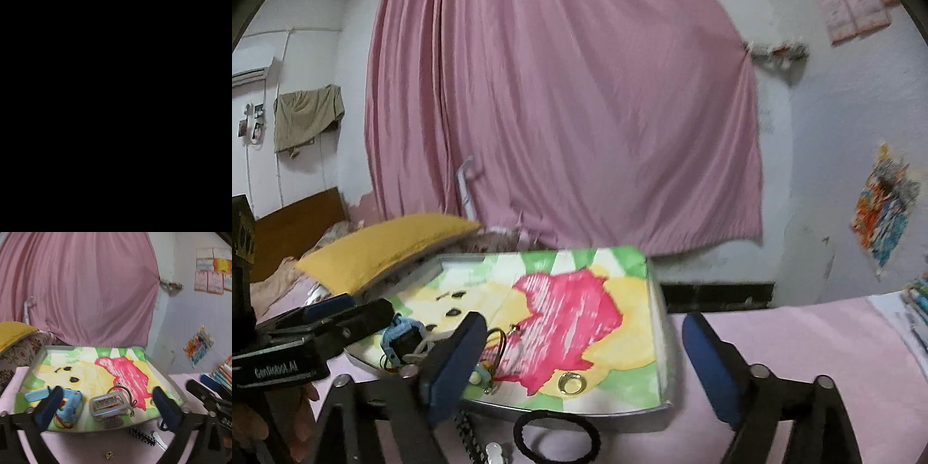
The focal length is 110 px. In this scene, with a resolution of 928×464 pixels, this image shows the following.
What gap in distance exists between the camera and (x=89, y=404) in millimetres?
157

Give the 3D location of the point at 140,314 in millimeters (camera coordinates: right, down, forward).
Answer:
(298, -411, 1283)

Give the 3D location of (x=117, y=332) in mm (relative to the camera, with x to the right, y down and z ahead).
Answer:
(17, -192, 1329)

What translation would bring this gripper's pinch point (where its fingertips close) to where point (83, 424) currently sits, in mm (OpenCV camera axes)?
(-42, 78, 12)

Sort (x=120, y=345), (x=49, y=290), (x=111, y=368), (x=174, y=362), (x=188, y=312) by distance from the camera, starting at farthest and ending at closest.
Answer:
(x=120, y=345), (x=174, y=362), (x=188, y=312), (x=49, y=290), (x=111, y=368)

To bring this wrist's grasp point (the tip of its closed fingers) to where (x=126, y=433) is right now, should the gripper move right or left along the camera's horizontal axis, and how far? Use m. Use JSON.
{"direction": "right", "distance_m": 0.030}

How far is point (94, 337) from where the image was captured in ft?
4.231

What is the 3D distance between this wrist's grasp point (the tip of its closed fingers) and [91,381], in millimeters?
130

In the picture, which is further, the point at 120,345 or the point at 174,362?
the point at 120,345

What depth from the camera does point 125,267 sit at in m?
0.980

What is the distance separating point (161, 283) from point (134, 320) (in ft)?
2.199

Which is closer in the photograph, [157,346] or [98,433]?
[98,433]

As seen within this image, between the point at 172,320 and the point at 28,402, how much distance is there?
5.011 feet

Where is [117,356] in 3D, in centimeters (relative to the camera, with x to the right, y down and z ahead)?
(0.4, 2.7, 36.0)

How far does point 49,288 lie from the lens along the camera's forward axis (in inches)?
35.40

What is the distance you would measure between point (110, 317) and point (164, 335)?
0.774 m

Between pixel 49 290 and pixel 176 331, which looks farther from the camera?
pixel 176 331

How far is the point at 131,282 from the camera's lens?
107.8 centimetres

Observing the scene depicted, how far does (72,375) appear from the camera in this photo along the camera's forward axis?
0.246 metres

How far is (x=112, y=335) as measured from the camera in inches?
52.60

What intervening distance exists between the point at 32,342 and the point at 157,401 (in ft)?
2.620

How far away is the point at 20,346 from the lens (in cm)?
46.4

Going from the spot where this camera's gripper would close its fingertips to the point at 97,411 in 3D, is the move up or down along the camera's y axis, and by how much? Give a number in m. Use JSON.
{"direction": "down", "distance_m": 0.051}

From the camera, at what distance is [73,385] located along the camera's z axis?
8.49 inches

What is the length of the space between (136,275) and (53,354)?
122.4 cm

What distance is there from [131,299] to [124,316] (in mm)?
224

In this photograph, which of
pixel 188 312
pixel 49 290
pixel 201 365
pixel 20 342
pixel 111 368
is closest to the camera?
pixel 111 368
